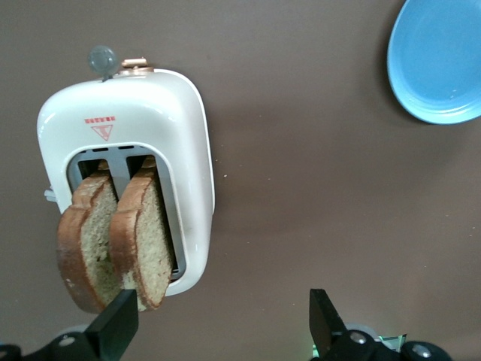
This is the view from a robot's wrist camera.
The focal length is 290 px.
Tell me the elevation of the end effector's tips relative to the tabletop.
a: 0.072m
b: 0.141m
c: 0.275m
c
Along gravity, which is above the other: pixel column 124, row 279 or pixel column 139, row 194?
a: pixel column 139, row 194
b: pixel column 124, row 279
b
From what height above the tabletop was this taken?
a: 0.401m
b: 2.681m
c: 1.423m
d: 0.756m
a
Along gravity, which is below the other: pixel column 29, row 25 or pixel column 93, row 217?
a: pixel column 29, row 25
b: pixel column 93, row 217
a
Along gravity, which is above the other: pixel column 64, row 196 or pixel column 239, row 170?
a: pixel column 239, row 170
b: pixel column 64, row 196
b
